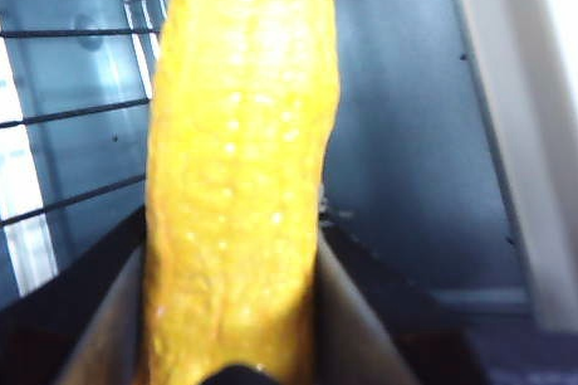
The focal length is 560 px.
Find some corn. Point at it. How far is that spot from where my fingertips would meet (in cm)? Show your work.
Where the fingertips would meet: at (228, 219), depth ≈ 13.4 cm
Corn: at (244, 126), depth ≈ 9.6 cm
Ahead = object depth − fingertip depth = 9.6 − 13.4 = -3.8 cm
Right of the fingertips ≈ 0.3 cm
Down from the fingertips ≈ -2.3 cm
Distance = √(ahead² + right² + down²) = √((-3.8)² + 0.3² + (-2.3)²) = 4.5 cm
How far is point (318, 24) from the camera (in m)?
0.102
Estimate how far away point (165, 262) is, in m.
0.099
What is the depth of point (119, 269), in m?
0.097
